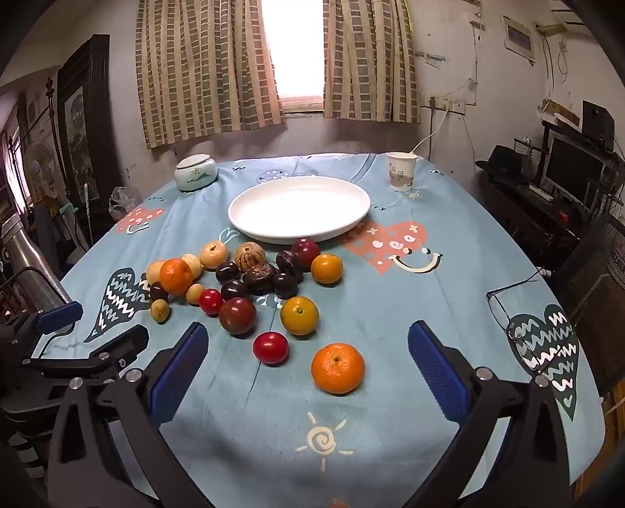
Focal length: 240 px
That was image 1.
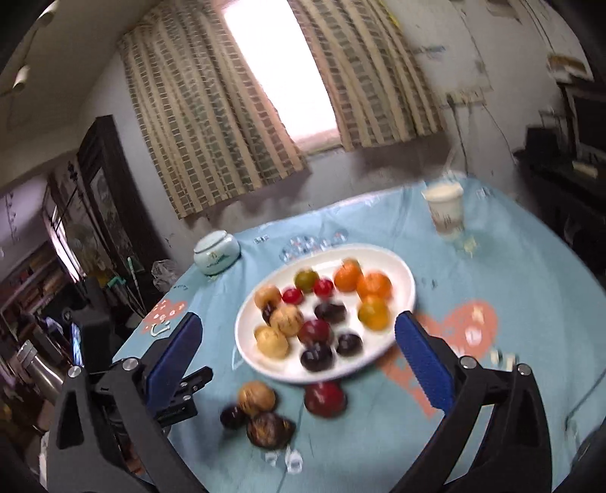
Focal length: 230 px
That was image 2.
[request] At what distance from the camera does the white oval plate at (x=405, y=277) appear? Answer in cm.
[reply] 28.4 centimeters
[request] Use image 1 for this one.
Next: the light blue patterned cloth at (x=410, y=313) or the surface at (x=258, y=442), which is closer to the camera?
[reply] the surface at (x=258, y=442)
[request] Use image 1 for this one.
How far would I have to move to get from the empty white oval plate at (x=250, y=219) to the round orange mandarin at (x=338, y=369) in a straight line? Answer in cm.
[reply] 32.8 centimeters
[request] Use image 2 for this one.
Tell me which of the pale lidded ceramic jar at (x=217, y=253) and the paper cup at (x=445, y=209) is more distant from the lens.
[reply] the pale lidded ceramic jar
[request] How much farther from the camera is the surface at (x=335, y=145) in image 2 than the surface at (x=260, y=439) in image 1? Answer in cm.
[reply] 86.3 centimeters
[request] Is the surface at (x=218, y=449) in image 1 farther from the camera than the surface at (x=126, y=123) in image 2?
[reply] no
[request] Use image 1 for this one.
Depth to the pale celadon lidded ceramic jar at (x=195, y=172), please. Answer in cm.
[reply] 60.3 centimeters
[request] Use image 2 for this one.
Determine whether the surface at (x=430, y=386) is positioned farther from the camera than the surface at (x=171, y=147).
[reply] no
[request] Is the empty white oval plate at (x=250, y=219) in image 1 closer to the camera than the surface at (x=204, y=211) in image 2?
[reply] yes
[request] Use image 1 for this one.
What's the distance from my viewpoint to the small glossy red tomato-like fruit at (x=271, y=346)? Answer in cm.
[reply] 20.3 centimeters
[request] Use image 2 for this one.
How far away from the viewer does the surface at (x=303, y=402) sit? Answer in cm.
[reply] 21.2 centimeters
